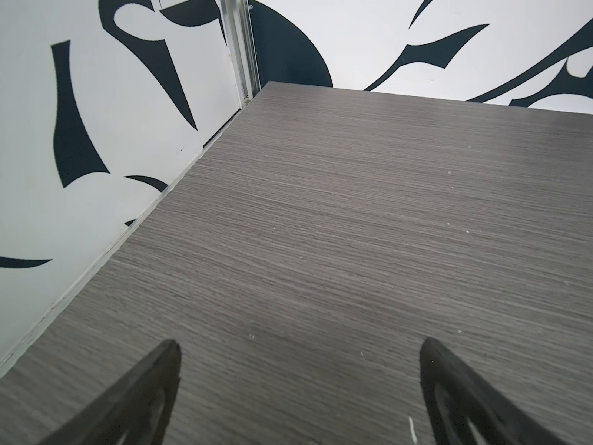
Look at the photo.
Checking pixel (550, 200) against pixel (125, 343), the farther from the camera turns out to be pixel (550, 200).
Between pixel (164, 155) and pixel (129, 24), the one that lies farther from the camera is pixel (164, 155).
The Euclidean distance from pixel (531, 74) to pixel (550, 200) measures 218mm.
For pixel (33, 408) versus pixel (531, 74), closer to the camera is pixel (33, 408).
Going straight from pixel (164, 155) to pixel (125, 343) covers 225mm.
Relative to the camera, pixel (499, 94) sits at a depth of 364mm.
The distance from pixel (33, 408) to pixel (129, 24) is 310mm.
